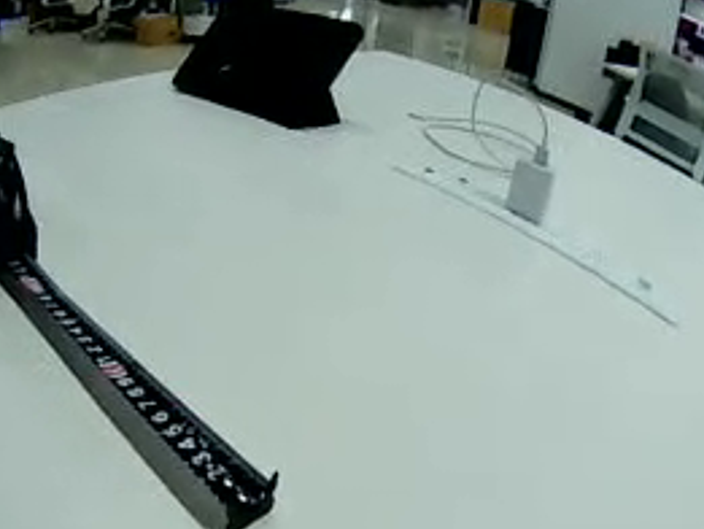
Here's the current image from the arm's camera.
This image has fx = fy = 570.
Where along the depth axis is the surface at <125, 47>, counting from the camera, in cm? 430.7
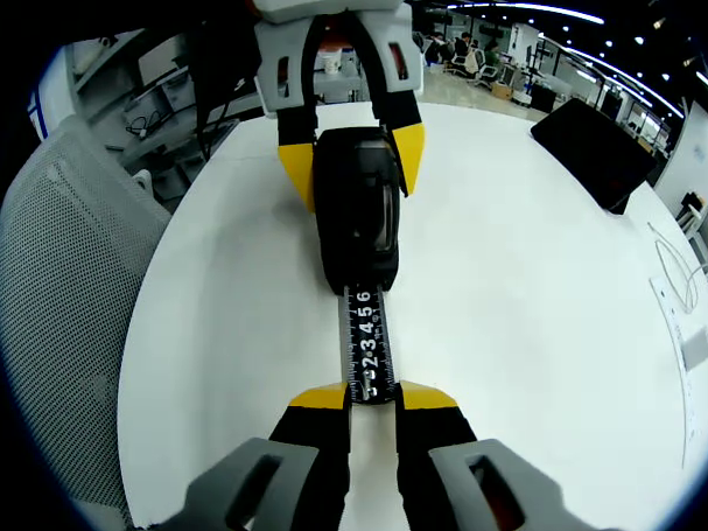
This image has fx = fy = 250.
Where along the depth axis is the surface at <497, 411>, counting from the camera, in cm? 10.7
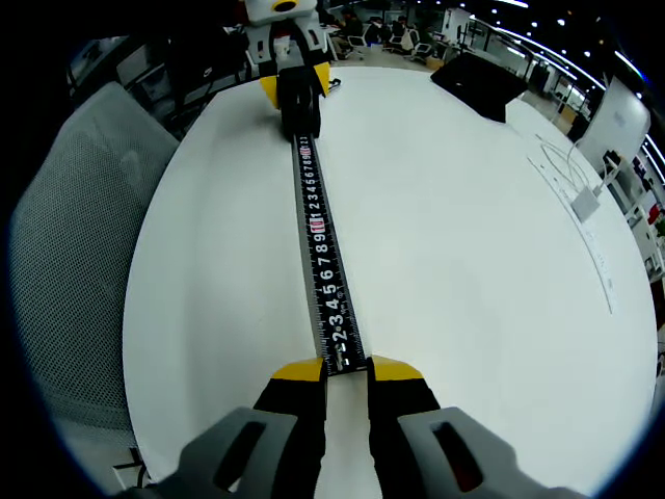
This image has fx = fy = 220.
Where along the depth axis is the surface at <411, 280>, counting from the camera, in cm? 15.3
